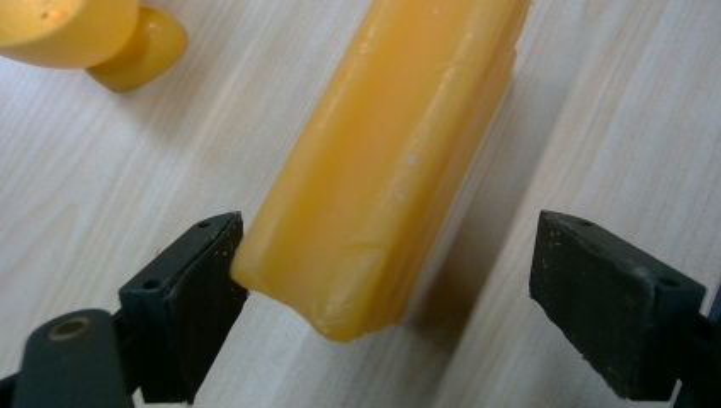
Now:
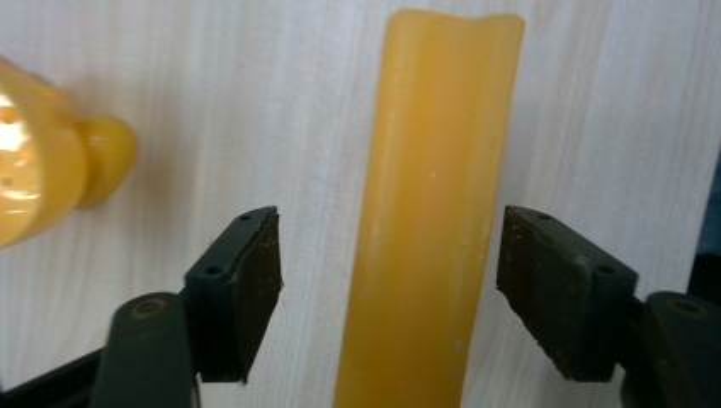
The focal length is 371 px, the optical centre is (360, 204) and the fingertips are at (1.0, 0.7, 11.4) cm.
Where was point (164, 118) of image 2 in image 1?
[218, 31]
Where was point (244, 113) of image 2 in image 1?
[288, 40]
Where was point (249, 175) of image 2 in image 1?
[270, 93]
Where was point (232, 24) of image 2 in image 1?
out of view
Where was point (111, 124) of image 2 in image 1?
[171, 20]
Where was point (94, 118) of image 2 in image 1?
[159, 9]
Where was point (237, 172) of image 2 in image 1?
[260, 88]
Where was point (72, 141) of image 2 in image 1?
[130, 12]
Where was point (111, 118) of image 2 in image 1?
[173, 18]
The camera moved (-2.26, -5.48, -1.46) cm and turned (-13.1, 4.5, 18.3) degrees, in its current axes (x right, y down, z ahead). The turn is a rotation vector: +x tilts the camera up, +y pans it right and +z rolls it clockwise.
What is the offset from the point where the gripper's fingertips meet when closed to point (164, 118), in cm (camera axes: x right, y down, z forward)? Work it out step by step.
In image 1: (218, 31)
Lens distortion: small
Corrected for the turn = (218, 31) rotated by (13.1, -4.5, -18.3) degrees = (90, -23)
Disparity in y = -23 − 118 = -141 px
Pixels from centre = -23 − 204 = -227 px
Depth = (focal length × move down − pixels from centre × move ahead) / disparity = (371 × (-5.48) − (-227) × (-1.46)) / (-141) = (-2033.08 − 331.42) / (-141) = -2364.5 / (-141) = 16.8 cm
Right of the camera = (x − centre x) × depth / focal length = (164 − 360) × 16.8 / 371 = -8.9 cm
Down from the camera = (y − centre y) × depth / focal length = (118 − 204) × 16.8 / 371 = -3.9 cm
From the fingertips = (right, down, depth) − fingertips = (-8.9, -3.9, 16.8) − (1.0, 0.7, 11.4) = (-9.9, -4.6, 5.4) cm
Between the fingers? no
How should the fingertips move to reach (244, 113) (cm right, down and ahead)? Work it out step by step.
In image 1: (288, 40)
Lens distortion: small
Corrected for the turn = (288, 40) rotated by (13.1, -4.5, -18.3) degrees = (175, -36)
Disparity in y = -36 − 113 = -149 px
Pixels from centre = -36 − 204 = -240 px
Depth = (focal length × move down − pixels from centre × move ahead) / disparity = (371 × (-5.48) − (-240) × (-1.46)) / (-149) = (-2033.08 − 350.4) / (-149) = -2383.48 / (-149) = 16.0 cm
Right of the camera = (x − centre x) × depth / focal length = (244 − 360) × 16.0 / 371 = -5.0 cm
Down from the camera = (y − centre y) × depth / focal length = (113 − 204) × 16.0 / 371 = -3.9 cm
From the fingertips = (right, down, depth) − fingertips = (-5.0, -3.9, 16.0) − (1.0, 0.7, 11.4) = (-6.0, -4.6, 4.6) cm
Between the fingers? no
